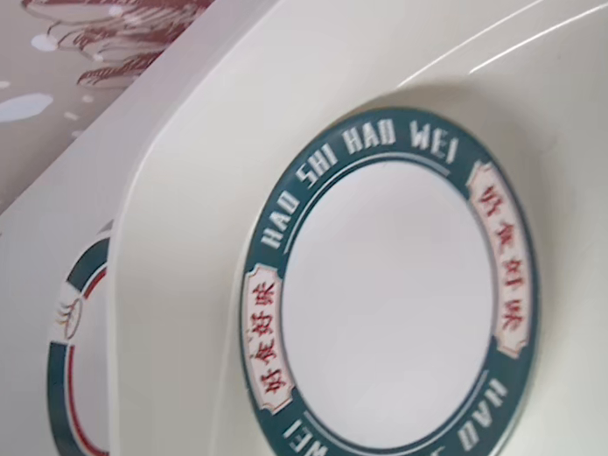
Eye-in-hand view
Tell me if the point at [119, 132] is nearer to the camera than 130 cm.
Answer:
yes
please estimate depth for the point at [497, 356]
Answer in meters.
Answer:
0.228 m
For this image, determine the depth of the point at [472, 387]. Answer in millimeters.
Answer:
235 mm
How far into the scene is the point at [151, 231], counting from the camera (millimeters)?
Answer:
331 mm
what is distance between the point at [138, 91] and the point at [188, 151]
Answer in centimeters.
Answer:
23.0 cm
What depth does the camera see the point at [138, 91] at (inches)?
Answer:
20.7 in
